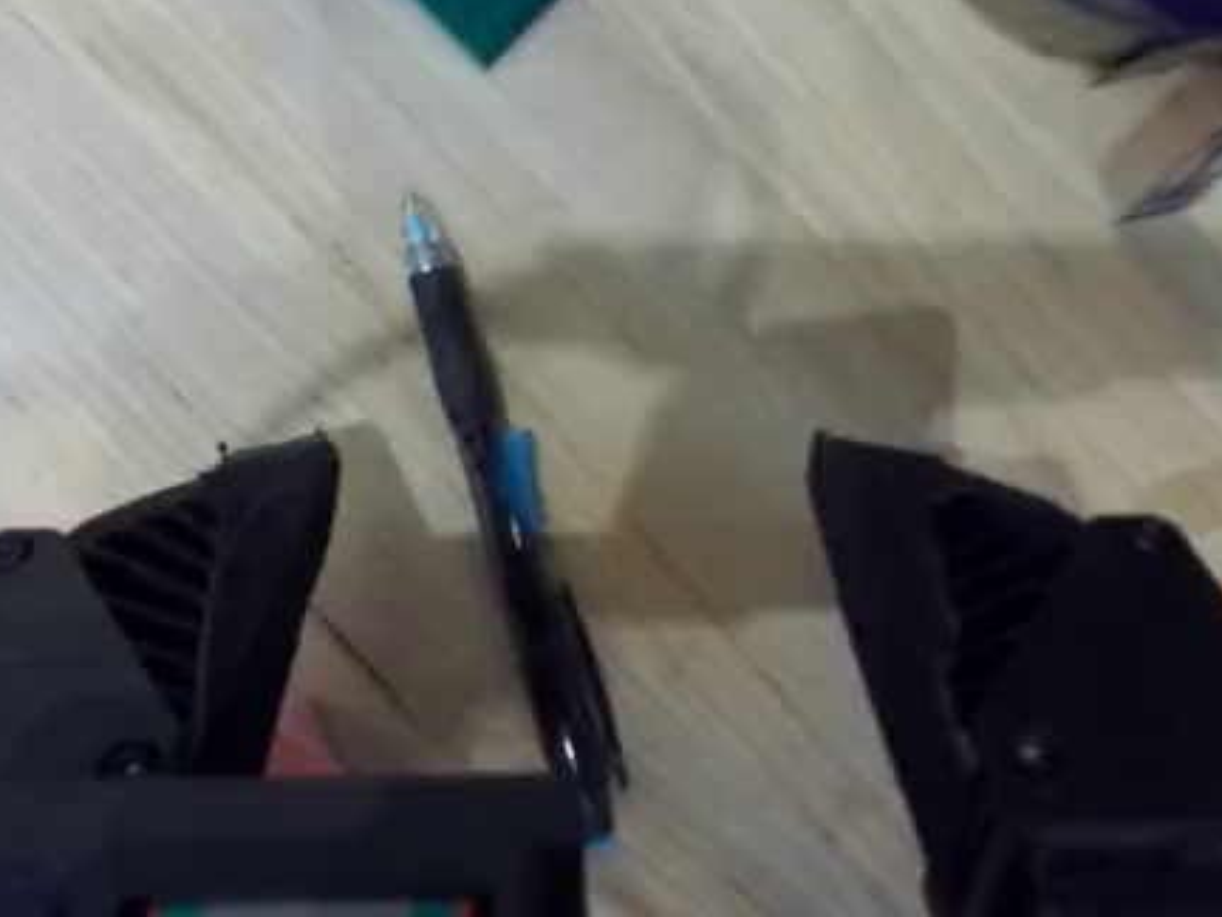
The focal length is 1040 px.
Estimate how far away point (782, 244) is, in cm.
22.3
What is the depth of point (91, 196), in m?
0.231
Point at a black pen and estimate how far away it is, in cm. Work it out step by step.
Pixel: (575, 728)
Opposite edges: (420, 195), (608, 836)
Size in pixels = sqrt((608 - 420)^2 + (836 - 195)^2) = 668 px
Actual size ≈ 14.4 cm
Distance from the camera = focal length * actual size / size in pixels = 1040 * 14.4 / 668 = 22.4 cm
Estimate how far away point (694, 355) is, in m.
0.225
